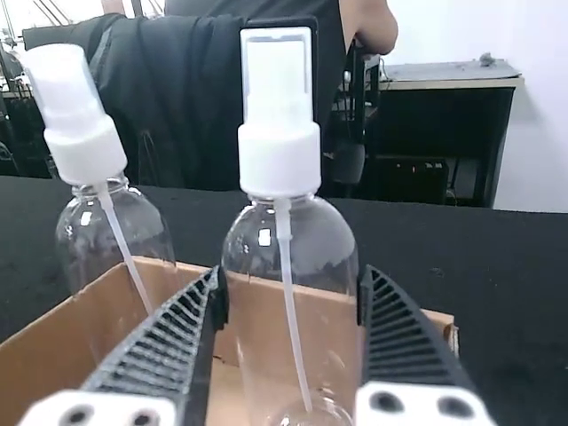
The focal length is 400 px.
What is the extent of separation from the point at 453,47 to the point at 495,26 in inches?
6.74

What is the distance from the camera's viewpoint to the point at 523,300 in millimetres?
213

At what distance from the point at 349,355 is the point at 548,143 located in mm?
1668

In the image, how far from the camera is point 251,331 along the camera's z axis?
0.417ft

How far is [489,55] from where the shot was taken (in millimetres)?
1549

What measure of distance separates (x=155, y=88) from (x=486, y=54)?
1.44 metres

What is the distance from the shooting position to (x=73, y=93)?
121mm

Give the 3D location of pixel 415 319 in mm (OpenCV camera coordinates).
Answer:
(35, 28, 103)

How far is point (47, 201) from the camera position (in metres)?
0.38

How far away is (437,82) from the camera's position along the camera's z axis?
1.47 meters

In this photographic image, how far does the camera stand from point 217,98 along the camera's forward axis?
57.5 cm

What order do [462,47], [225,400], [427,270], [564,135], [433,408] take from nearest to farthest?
[433,408] < [225,400] < [427,270] < [564,135] < [462,47]

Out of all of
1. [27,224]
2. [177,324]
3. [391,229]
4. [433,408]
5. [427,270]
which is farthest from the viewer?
[27,224]

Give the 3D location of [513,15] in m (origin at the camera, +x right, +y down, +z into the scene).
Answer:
(0.857, -0.703, 1.466)

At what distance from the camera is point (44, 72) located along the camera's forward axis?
115 mm

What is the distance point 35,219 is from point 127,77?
263mm

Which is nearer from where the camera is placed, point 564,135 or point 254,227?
point 254,227

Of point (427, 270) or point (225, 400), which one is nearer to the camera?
point (225, 400)

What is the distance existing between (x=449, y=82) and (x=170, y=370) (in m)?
1.59

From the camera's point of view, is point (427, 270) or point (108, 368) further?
point (427, 270)

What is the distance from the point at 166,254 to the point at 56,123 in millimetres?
60

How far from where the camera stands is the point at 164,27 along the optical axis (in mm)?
537

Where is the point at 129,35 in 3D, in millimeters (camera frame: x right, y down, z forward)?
(-197, -228, 532)
